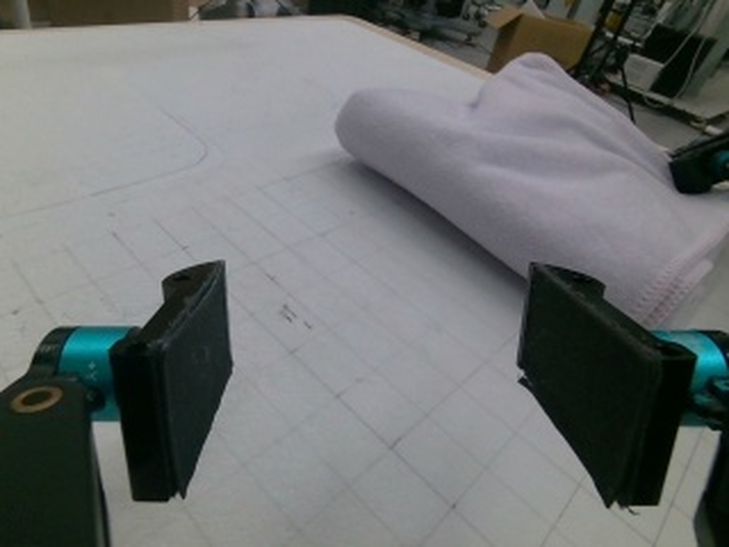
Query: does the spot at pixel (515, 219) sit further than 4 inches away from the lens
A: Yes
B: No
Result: A
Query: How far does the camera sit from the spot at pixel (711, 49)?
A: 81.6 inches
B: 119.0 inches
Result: B
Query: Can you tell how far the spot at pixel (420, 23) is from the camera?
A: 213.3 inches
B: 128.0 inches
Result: B
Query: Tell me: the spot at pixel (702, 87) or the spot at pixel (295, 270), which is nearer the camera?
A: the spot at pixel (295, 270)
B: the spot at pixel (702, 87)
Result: A
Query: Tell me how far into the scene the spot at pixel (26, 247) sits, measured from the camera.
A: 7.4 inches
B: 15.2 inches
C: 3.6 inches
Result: A
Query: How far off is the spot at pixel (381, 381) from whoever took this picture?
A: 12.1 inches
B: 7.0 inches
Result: B
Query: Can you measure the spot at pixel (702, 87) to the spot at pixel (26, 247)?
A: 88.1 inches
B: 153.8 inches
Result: B
